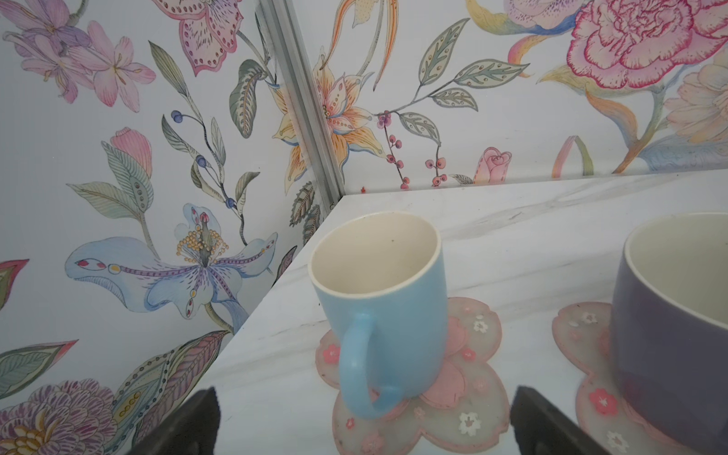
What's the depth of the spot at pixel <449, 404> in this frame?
204 mm
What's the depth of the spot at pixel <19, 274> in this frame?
221 mm
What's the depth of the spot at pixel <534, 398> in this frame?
85 mm
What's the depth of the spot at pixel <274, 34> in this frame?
458 mm
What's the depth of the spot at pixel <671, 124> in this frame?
374 mm
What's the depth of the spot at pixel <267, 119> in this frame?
453 mm
